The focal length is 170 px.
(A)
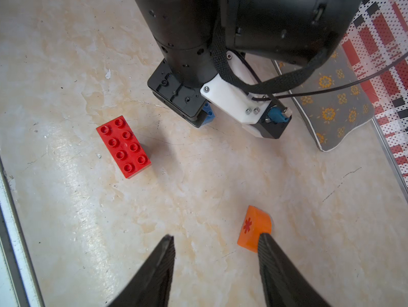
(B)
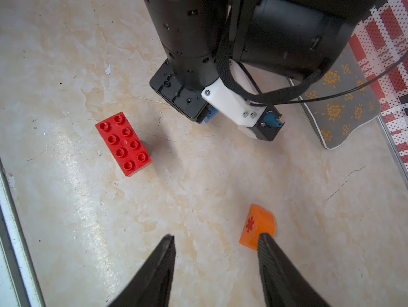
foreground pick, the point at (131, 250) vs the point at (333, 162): The point at (131, 250).
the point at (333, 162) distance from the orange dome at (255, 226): 24.0 cm.
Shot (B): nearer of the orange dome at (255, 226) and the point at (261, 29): The point at (261, 29).
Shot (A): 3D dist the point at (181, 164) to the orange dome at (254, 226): 15.1 cm.
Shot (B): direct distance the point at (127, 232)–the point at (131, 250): 2.3 cm.
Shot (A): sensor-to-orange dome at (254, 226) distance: 27.0 cm.
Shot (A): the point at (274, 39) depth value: 9.7 cm.
